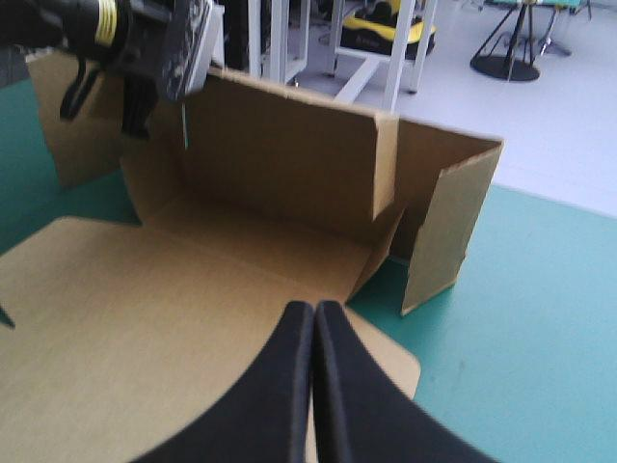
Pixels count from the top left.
[INFO] depth of the spot at pixel (544, 156): 102 inches
[INFO] range to the spot at pixel (292, 380): 3 inches
[INFO] more distant of the spot at pixel (581, 114) / the spot at pixel (260, 144): The spot at pixel (581, 114)
[INFO] point-to-point distance the spot at pixel (544, 156)–the spot at pixel (517, 136): 9 inches
